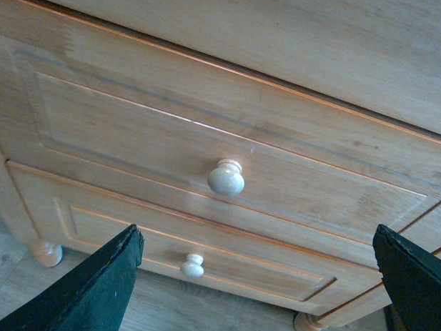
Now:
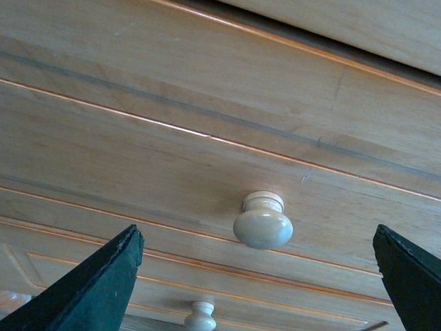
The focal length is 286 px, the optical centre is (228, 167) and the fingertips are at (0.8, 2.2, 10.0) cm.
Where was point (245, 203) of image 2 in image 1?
[216, 166]
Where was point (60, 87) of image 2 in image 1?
[109, 90]
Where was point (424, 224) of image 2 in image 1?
[334, 186]
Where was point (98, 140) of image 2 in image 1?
[128, 122]
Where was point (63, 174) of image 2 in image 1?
[104, 144]
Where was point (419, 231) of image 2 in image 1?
[333, 192]
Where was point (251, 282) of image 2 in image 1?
[228, 234]
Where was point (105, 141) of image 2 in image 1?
[132, 122]
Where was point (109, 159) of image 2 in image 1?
[134, 135]
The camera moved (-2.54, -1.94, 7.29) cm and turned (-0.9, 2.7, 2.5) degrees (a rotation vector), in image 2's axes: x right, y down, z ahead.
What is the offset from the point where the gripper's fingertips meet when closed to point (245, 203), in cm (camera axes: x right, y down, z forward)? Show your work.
In image 1: (216, 166)
Lens distortion: small
Corrected for the turn = (216, 166) rotated by (0.9, -2.7, -2.5) degrees = (202, 162)
Shift in x = 202 - 245 = -43 px
Pixels from centre = 202 - 228 = -26 px
Depth = (focal length * move right - pixels from centre * move ahead) / shift = (286 * (-2.54) - (-26) * 7.29) / (-43) = (-726.44 - (-189.54)) / (-43) = -536.9 / (-43) = 12.5 cm
Right of the camera = (x - centre x) * depth / focal length = (245 - 228) * 12.5 / 286 = 0.7 cm
Down from the camera = (y - centre y) * depth / focal length = (203 - 167) * 12.5 / 286 = 1.6 cm
Offset = (right, down, depth) - fingertips = (0.7, 1.6, 12.5) - (0.8, 2.2, 10.0) = (-0.1, -0.6, 2.5) cm
Between the fingers? no
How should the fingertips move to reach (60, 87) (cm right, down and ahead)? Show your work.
In image 1: (109, 90)
Lens distortion: small
Corrected for the turn = (109, 90) rotated by (0.9, -2.7, -2.5) degrees = (89, 89)
Shift in x = 89 - 60 = 29 px
Pixels from centre = 89 - 228 = -139 px
Depth = (focal length * move right - pixels from centre * move ahead) / shift = (286 * (-2.54) - (-139) * 7.29) / 29 = (-726.44 - (-1013.31)) / 29 = 286.87 / 29 = 9.9 cm
Right of the camera = (x - centre x) * depth / focal length = (60 - 228) * 9.9 / 286 = -5.8 cm
Down from the camera = (y - centre y) * depth / focal length = (87 - 167) * 9.9 / 286 = -2.8 cm
Offset = (right, down, depth) - fingertips = (-5.8, -2.8, 9.9) - (0.8, 2.2, 10.0) = (-6.6, -5.0, -0.1) cm
Between the fingers? no
